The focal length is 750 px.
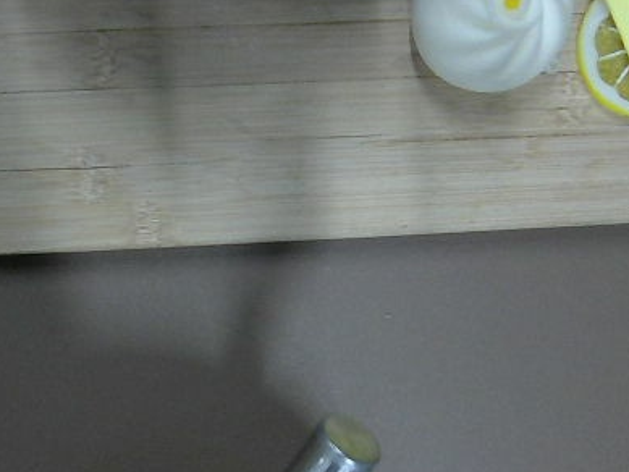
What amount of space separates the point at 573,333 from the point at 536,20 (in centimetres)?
13.8

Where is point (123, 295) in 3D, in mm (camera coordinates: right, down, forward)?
(-80, 25, 311)

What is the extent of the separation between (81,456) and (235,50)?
0.18 meters

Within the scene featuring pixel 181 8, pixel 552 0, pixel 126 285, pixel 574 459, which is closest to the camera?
pixel 552 0

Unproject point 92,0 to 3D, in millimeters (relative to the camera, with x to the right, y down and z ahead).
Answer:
(-84, -90, 284)

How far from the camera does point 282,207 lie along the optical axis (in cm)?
30.0

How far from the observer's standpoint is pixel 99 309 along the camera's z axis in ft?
1.02

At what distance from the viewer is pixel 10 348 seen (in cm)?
31.0

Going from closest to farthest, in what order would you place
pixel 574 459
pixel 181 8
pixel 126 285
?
1. pixel 181 8
2. pixel 126 285
3. pixel 574 459

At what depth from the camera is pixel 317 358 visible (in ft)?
1.06

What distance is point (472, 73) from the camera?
277 mm

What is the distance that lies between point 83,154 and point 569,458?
248 millimetres

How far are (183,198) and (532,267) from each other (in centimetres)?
15.0

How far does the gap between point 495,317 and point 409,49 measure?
119mm

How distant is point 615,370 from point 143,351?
206 millimetres

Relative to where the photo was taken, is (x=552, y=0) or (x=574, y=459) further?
(x=574, y=459)

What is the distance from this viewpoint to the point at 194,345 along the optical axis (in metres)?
0.32

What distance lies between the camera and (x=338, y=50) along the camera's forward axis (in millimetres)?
294

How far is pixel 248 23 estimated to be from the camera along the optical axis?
0.29m

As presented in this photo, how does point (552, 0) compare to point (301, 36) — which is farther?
point (301, 36)

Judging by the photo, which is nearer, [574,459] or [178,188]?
[178,188]

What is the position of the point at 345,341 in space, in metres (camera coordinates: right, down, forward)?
(0.013, 0.046, 0.322)

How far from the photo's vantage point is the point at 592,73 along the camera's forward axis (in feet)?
0.99
